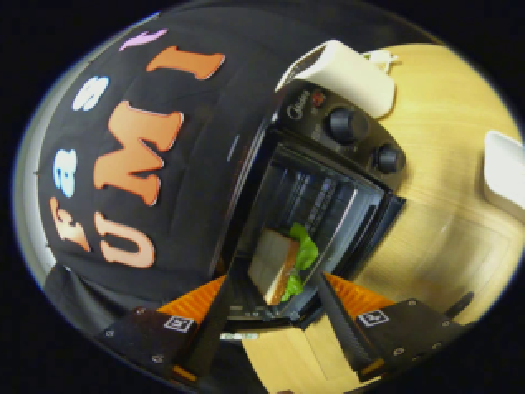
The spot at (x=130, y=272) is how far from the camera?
~60.2 cm.

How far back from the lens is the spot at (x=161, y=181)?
~50.6 cm.

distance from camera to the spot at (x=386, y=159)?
~14.2 cm.

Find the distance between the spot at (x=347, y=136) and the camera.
~12.0 cm.

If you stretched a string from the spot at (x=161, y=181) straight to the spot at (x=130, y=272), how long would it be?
~56.1 cm.

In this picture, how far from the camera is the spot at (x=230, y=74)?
~41.9 cm.

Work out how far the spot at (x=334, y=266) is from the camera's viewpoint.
~20.8 cm.

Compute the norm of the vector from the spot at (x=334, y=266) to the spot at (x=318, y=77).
~30.1 cm.

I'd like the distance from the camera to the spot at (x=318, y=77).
~18.7 cm.

